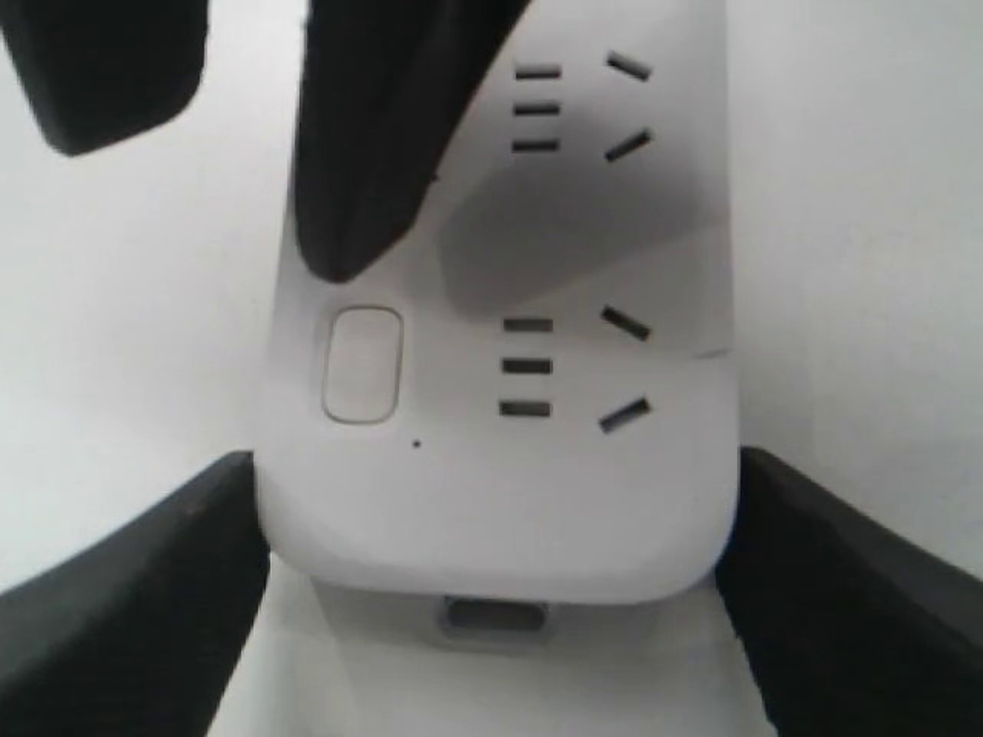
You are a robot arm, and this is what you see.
(1) Give the depth of the switch relative to the camera. No need to be exact.
Solution: about 5 in
